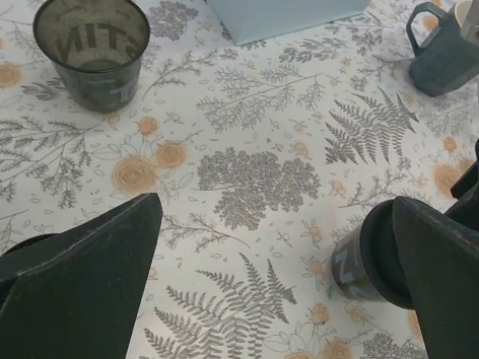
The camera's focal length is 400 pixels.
After mirroring the image horizontally, which of the two has the smaller x coordinate, the grey handled mug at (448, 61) or the plain grey cup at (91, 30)? the grey handled mug
To swap the plain grey cup and the grey handled mug, which way should someone at the camera slide the plain grey cup, left or right? right
